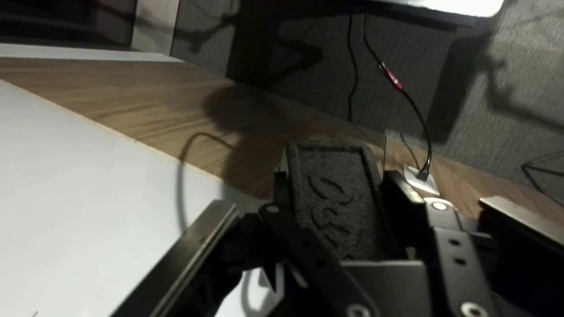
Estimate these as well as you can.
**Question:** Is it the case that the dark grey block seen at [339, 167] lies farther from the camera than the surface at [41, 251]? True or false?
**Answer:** False.

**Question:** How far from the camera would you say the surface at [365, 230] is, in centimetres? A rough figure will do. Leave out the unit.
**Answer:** 14

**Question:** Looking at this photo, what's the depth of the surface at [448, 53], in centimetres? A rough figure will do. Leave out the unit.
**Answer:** 113

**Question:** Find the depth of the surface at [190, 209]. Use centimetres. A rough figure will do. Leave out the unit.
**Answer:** 42

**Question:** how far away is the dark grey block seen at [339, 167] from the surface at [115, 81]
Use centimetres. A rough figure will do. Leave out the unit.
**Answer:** 83

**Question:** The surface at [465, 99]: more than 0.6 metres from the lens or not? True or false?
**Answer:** True.

